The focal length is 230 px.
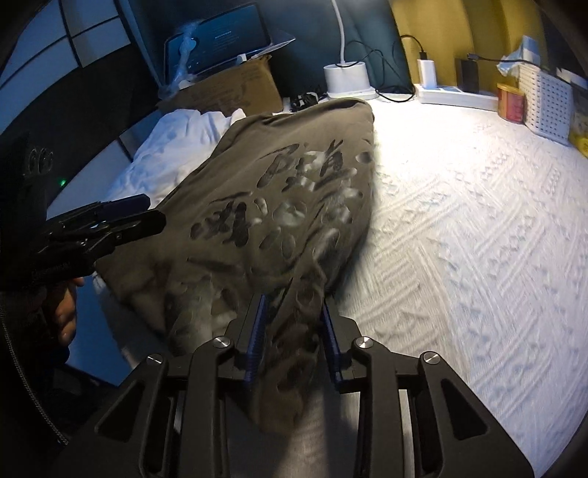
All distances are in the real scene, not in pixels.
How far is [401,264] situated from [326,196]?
6.3 centimetres

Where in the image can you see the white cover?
(459, 239)

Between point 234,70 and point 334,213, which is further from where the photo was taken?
point 234,70

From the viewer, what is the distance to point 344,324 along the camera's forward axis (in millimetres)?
81

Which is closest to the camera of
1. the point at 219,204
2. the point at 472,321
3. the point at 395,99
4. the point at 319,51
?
the point at 472,321

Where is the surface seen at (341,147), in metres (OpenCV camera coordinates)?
(0.041, -0.076, 0.171)

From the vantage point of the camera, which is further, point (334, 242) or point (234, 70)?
point (234, 70)

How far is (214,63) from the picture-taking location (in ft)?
1.11

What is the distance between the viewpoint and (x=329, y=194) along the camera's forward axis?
13.5cm

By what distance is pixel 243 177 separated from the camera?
184 mm

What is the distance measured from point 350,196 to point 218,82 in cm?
42.4

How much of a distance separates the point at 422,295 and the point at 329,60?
50.9 centimetres

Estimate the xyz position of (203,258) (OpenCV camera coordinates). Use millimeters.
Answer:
(-55, 11, 136)

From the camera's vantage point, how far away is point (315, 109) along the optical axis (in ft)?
0.92

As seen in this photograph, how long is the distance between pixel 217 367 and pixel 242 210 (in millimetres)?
111

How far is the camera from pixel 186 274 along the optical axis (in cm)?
13.1

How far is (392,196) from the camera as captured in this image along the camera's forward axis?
0.17 m

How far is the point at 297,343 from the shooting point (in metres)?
0.09
